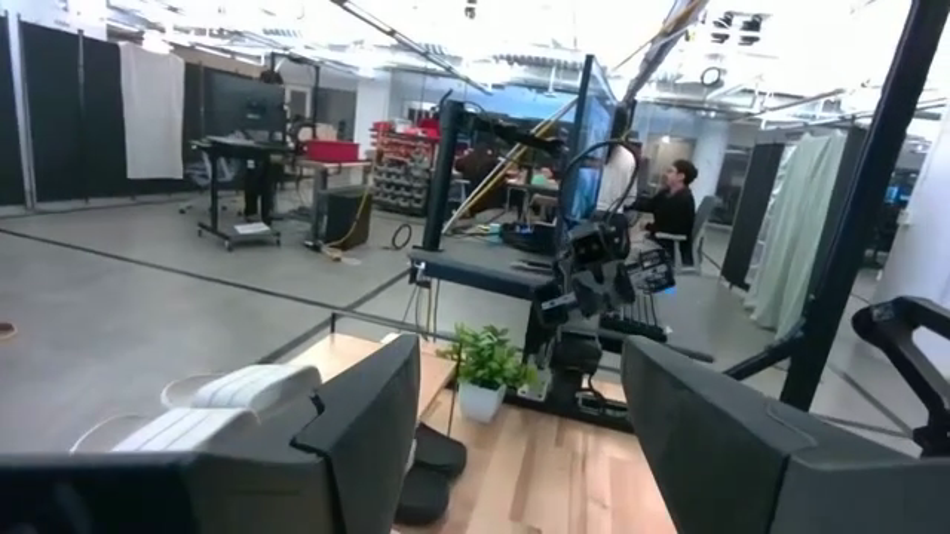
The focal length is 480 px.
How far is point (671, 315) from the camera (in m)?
1.332
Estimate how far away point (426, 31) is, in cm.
501.0
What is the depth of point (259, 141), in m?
4.460
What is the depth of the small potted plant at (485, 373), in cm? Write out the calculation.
Physical span: about 14.1 cm
Opposite edges: (455, 329), (502, 398)
Apparent span = sqrt((502 - 455)^2 + (398 - 329)^2) = 83 px
Depth = focal length * physical span / apparent span = 480 * 14.1 / 83 = 81.5 cm
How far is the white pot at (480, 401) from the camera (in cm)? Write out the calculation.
Physical span: about 6.9 cm
Opposite edges: (459, 401), (498, 406)
Apparent span = sqrt((498 - 459)^2 + (406 - 401)^2) = 39 px
Depth = focal length * physical span / apparent span = 480 * 6.9 / 39 = 84.9 cm
